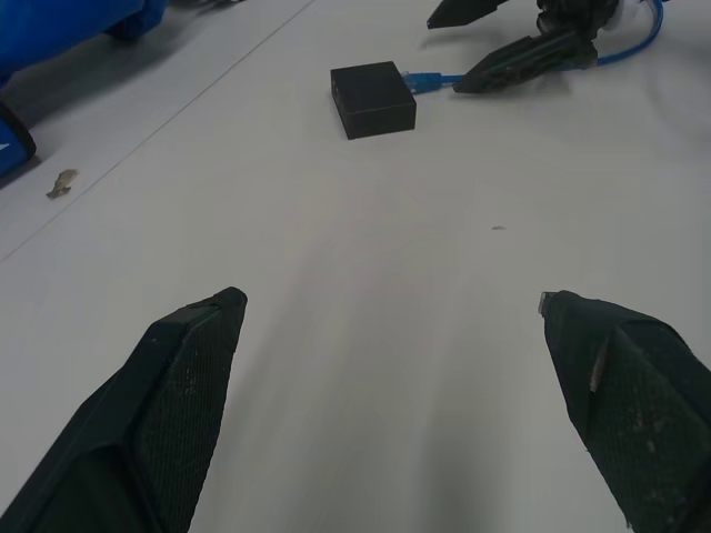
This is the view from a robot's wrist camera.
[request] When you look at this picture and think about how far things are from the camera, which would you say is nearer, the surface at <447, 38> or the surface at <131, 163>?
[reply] the surface at <131, 163>
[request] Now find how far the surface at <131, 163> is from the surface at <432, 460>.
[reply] 9.3 in
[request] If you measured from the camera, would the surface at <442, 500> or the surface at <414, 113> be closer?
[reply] the surface at <442, 500>
